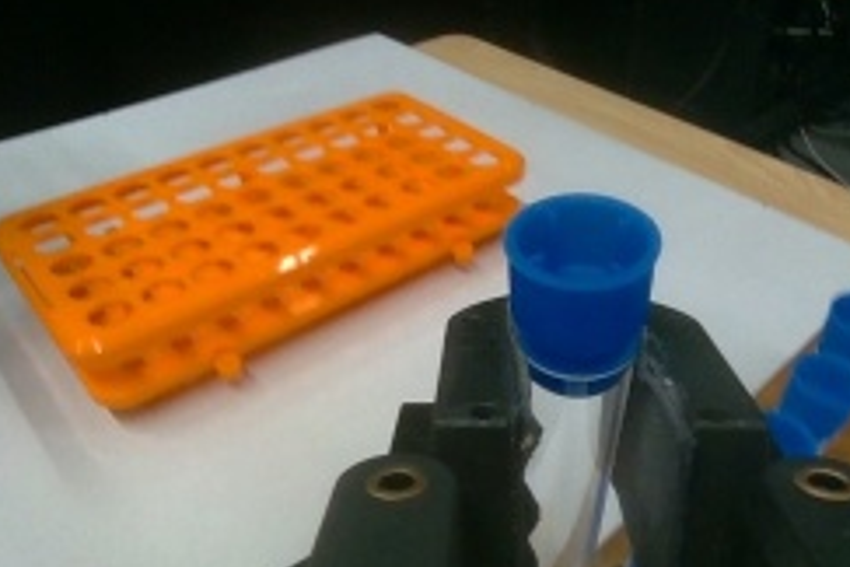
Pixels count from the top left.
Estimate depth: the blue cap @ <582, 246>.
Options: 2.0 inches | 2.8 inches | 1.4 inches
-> 2.8 inches
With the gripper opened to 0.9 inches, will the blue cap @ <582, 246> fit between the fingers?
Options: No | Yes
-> Yes
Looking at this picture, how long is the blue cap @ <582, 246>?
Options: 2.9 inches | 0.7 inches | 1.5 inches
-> 0.7 inches
